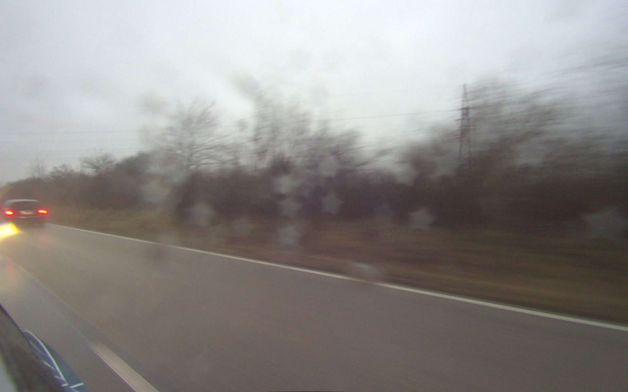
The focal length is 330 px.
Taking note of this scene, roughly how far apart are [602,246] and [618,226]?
0.76 meters

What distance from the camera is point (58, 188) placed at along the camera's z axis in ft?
137

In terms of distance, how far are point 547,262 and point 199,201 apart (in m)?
15.8

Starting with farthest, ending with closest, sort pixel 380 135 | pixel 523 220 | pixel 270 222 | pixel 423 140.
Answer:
1. pixel 380 135
2. pixel 270 222
3. pixel 423 140
4. pixel 523 220

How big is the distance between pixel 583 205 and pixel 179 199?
61.5 ft

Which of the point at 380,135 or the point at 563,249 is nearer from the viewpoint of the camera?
the point at 563,249

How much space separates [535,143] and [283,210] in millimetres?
8777

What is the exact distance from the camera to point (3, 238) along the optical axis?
13.7 meters

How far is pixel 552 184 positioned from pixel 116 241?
13.8 metres

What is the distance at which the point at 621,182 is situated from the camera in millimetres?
6929

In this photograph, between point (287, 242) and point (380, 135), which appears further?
point (380, 135)

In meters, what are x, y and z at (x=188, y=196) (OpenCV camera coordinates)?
(-7.08, 0.07, 19.11)

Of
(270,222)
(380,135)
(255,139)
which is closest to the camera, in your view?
(270,222)

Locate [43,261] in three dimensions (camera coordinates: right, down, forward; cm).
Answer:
(-659, 161, 812)

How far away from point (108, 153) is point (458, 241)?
3405cm

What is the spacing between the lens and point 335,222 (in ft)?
37.2

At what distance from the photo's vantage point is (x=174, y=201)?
64.9 feet

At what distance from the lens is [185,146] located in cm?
2164

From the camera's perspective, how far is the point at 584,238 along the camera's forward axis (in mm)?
6864

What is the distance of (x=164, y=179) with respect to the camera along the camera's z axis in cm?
2395

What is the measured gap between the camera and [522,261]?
22.7 ft

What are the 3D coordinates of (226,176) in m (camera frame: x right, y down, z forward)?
(-4.24, -0.89, 16.67)

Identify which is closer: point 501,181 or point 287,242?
point 501,181
